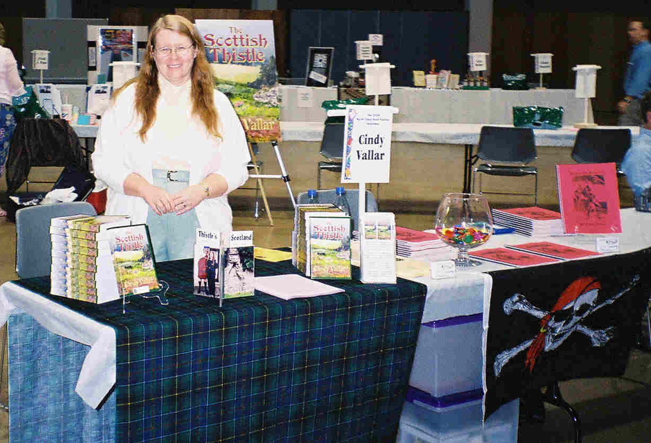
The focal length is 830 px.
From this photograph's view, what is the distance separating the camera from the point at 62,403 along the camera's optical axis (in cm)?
216

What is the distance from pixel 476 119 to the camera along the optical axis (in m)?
8.95

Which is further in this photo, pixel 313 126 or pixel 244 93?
pixel 313 126

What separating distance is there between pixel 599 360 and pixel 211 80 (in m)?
1.59

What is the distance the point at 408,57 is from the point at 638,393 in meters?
12.3

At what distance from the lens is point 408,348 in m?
2.29

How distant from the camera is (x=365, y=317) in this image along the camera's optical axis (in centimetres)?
218

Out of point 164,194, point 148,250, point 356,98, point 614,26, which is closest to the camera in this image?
point 148,250

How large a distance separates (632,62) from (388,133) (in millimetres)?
6075

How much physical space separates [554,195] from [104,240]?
7372 millimetres

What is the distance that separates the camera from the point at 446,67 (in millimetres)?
15298

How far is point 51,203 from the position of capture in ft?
9.47

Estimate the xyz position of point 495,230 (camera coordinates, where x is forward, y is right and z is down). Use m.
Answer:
(3.10, 0.63, 0.03)

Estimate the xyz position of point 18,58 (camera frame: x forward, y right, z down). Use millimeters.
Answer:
(16030, -5890, -3126)

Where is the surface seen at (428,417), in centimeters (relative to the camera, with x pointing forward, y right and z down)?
(243, 30, 57)

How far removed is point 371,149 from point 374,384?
2.16 ft

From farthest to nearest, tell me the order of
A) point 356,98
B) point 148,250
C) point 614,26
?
point 614,26 > point 356,98 > point 148,250

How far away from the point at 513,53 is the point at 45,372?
48.4 ft

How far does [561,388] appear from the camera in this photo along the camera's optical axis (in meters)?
3.55

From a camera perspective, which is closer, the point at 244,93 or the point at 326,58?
the point at 244,93

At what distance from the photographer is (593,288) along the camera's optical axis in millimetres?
2701

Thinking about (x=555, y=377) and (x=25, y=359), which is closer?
(x=25, y=359)

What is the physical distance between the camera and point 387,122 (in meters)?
2.38
